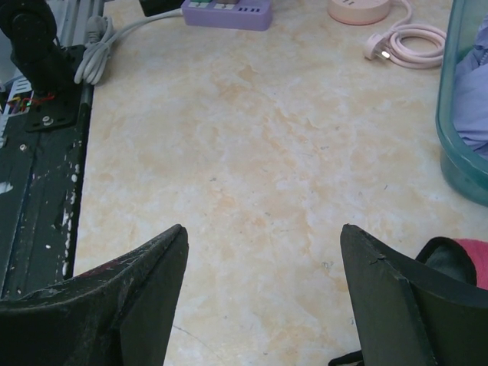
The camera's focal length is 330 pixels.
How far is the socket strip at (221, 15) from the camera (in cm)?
60.1
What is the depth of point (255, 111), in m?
0.467
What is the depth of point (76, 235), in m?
0.381
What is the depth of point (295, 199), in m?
0.383
